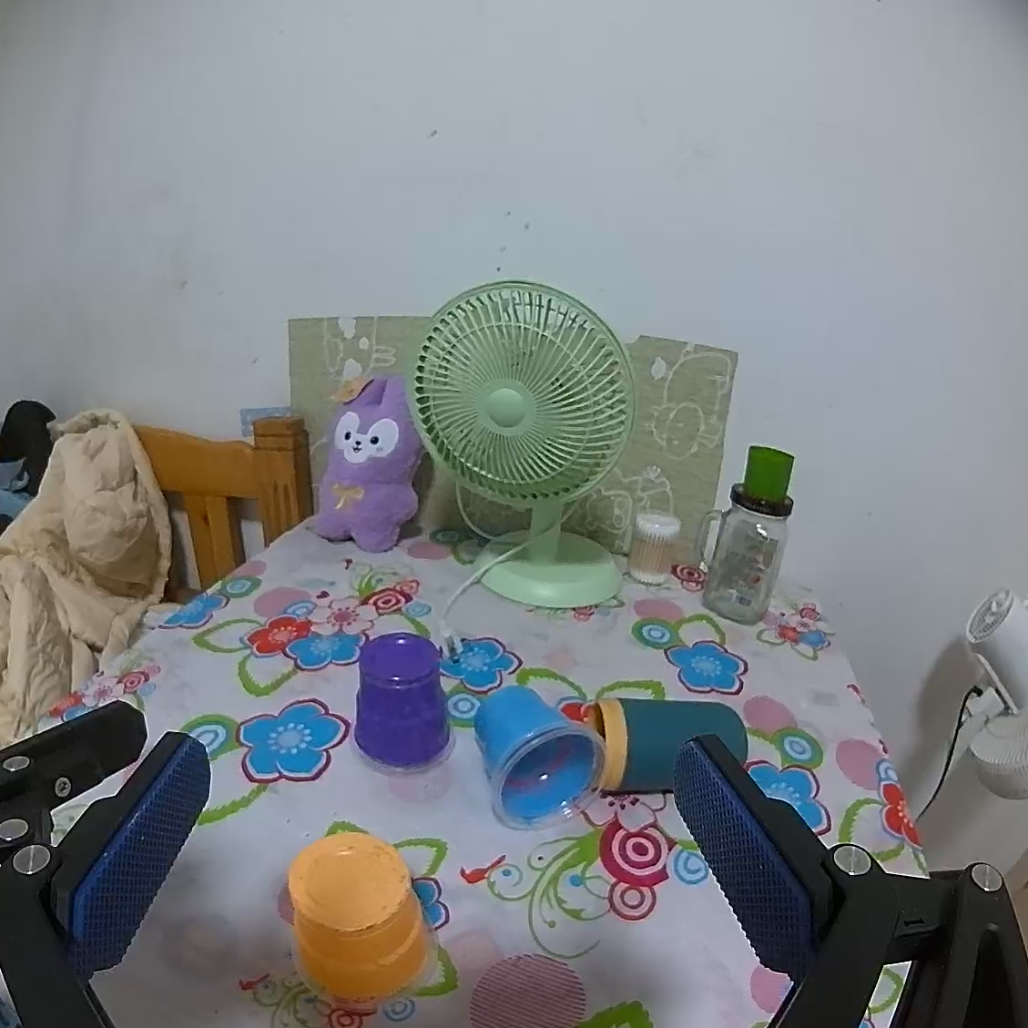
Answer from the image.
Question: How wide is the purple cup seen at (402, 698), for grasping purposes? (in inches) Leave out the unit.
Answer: 2

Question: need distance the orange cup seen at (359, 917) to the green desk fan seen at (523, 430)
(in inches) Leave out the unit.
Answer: 16

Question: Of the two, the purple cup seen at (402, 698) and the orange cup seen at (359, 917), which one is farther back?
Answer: purple cup

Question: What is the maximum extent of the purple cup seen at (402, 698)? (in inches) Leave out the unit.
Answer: 4

